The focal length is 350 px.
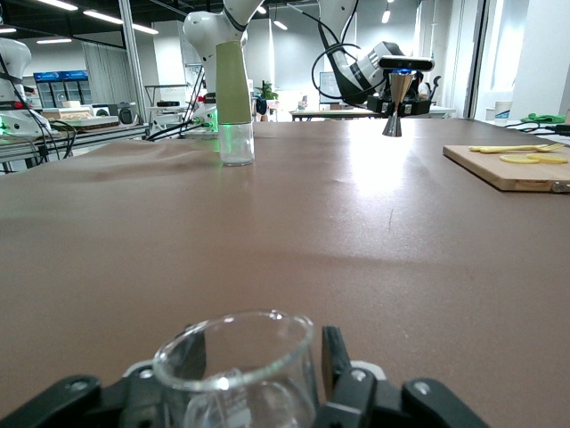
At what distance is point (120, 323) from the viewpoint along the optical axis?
215 mm

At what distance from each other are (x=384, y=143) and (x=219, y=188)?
598 millimetres

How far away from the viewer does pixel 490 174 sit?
51.0 centimetres

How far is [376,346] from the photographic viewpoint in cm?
18.9

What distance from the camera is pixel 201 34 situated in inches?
42.51

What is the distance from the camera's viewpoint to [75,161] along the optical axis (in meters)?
0.78

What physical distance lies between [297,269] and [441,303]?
106 millimetres

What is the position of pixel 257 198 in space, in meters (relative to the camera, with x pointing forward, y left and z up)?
(0.474, 0.041, 0.024)

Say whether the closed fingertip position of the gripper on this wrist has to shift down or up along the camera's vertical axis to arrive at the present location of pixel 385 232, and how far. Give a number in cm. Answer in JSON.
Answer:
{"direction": "up", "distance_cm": 4.3}

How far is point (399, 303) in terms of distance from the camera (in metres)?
0.23

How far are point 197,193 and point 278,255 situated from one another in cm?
24.5

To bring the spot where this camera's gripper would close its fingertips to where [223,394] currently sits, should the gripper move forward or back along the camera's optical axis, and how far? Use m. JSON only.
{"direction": "back", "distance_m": 0.047}

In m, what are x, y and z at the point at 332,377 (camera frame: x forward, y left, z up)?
(0.121, -0.016, -0.057)

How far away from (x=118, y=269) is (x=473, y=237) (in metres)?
0.32

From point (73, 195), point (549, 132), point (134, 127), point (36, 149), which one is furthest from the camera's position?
point (134, 127)

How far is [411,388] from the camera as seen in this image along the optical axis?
0.10m

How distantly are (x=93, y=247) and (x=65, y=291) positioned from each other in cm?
8.3

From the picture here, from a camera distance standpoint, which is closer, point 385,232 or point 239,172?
point 385,232

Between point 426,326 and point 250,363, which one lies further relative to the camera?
point 426,326

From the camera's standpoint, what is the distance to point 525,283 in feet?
0.81

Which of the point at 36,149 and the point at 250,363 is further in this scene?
the point at 36,149

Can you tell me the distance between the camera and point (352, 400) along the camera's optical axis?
0.320ft

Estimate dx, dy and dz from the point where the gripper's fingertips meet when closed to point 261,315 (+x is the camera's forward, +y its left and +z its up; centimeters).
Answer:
(3.3, 0.4, 0.3)

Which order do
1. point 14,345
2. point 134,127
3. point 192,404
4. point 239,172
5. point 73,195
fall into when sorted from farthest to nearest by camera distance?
point 134,127 > point 239,172 > point 73,195 > point 14,345 > point 192,404

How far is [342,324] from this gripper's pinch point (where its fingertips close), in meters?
0.06

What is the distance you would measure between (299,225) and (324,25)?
58.0 centimetres

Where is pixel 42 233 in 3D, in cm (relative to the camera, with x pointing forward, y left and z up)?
(36.7, 26.3, -1.9)
